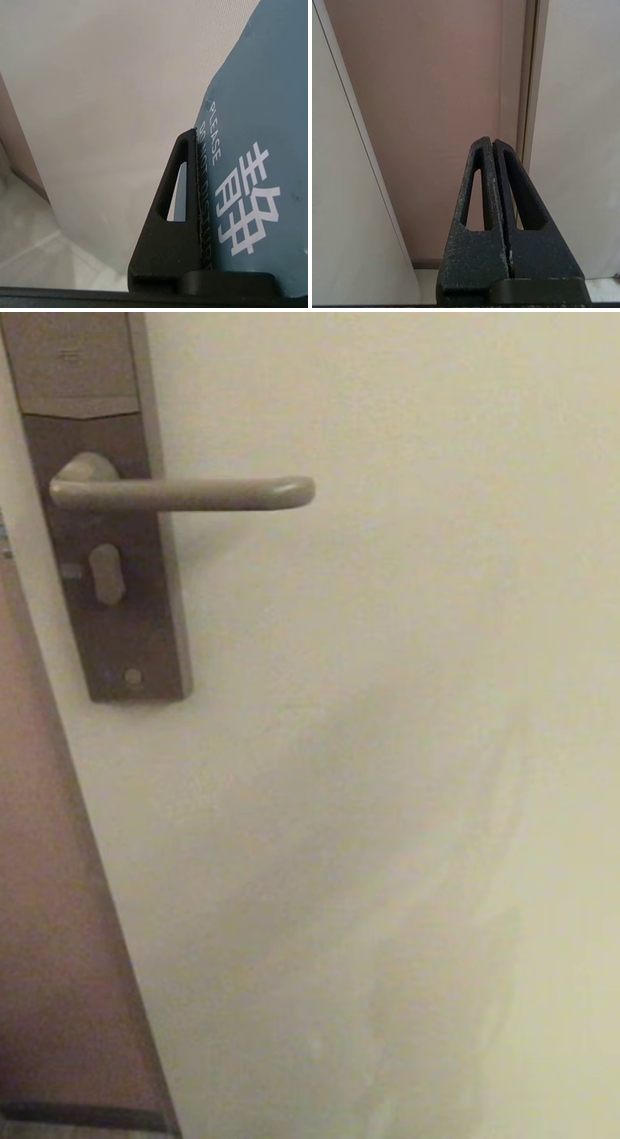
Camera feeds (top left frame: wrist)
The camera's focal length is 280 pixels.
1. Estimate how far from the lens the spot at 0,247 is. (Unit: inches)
roughly 38.5 inches
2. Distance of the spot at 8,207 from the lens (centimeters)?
roughly 105.6 centimeters
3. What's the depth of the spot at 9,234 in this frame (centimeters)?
roughly 100.4 centimeters
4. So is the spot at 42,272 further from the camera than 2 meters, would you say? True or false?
false
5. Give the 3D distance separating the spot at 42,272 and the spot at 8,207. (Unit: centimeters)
roughly 27.8 centimeters
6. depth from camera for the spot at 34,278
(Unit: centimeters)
roughly 92.6 centimeters
